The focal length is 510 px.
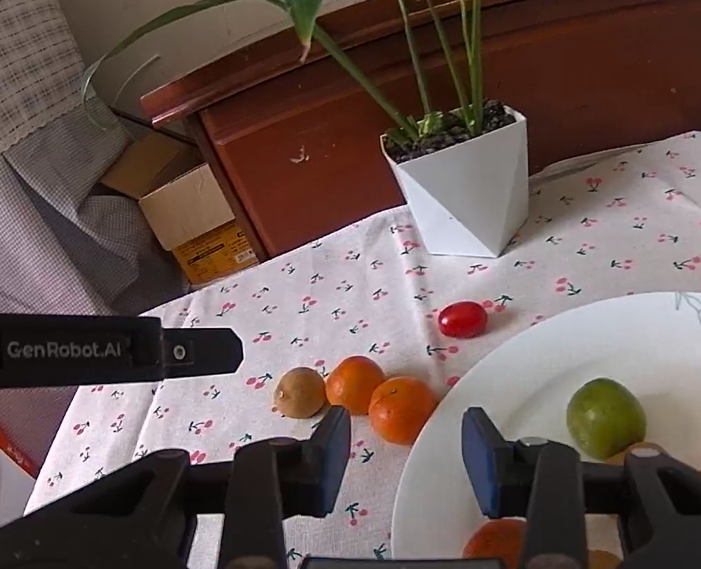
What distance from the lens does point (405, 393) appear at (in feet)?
0.74

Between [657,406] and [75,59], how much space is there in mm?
715

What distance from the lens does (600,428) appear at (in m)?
0.17

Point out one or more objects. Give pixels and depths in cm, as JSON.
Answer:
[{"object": "green fruit", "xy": [605, 417], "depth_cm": 16.5}, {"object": "red tomato", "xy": [462, 319], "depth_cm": 27.2}, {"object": "white plate", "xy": [650, 345], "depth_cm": 20.5}, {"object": "leafy plant", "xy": [464, 194], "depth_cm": 30.8}, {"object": "brown kiwi", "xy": [300, 391], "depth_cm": 26.2}]

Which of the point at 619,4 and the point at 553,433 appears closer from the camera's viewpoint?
the point at 553,433

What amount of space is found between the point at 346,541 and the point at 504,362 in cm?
10.9

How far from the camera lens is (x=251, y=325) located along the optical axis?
1.225 feet

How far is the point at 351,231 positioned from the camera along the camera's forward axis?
41.9 centimetres

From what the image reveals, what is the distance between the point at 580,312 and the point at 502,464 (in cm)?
16.2

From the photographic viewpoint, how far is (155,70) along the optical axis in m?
0.74

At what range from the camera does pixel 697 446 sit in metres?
0.16

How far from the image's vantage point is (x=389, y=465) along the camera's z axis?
226 millimetres

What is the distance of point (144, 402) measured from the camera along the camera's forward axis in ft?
1.11

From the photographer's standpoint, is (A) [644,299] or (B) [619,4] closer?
(A) [644,299]

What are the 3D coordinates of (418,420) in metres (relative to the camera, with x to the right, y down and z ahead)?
(0.029, 0.060, 0.220)

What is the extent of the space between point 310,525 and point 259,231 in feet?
0.91

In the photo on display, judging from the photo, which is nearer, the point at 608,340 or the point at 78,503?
the point at 78,503

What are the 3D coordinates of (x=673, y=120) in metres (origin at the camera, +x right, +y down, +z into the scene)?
(0.276, -0.146, 0.365)
